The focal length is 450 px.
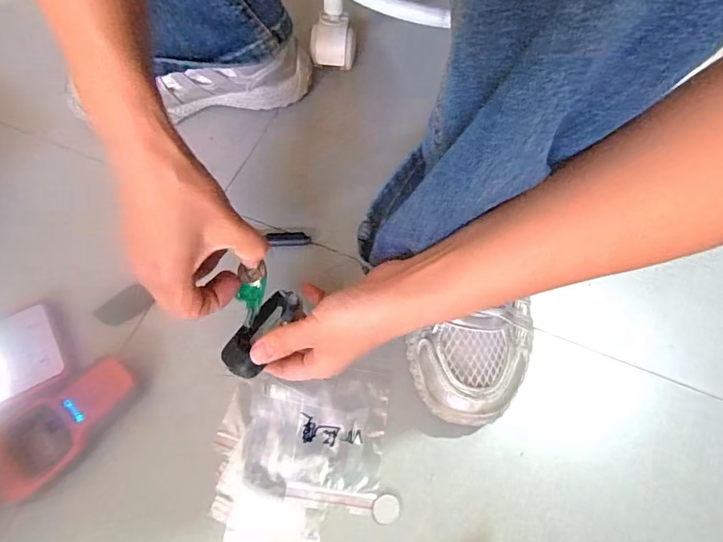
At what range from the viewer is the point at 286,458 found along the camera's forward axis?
1.140 ft

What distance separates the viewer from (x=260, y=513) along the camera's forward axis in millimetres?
332

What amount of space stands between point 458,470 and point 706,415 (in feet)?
0.704

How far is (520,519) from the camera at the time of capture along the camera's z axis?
0.339 m

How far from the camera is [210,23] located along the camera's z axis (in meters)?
0.398

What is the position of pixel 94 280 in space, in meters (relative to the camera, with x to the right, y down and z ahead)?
(-0.246, 0.009, 0.417)

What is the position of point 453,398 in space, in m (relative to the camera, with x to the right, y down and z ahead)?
(0.068, 0.094, 0.334)

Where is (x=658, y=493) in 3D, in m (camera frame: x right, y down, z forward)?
(0.228, 0.171, 0.349)

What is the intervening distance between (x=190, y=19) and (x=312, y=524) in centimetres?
41.9

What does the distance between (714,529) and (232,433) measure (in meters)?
0.370

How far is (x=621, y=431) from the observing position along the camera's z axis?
1.219ft

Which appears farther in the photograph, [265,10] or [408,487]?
[265,10]

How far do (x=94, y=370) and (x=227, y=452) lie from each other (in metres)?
0.126

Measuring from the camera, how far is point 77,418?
343 millimetres

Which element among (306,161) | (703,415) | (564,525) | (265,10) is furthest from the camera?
(306,161)

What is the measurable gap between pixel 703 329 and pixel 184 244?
0.431 meters

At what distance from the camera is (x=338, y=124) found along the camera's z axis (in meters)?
0.497

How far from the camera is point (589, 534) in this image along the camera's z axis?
0.338 metres

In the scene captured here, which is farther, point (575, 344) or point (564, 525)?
point (575, 344)

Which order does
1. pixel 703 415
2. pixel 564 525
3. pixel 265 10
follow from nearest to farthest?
pixel 564 525, pixel 703 415, pixel 265 10

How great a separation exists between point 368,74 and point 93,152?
1.034 feet

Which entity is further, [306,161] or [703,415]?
[306,161]

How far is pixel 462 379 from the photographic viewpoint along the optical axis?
0.334m
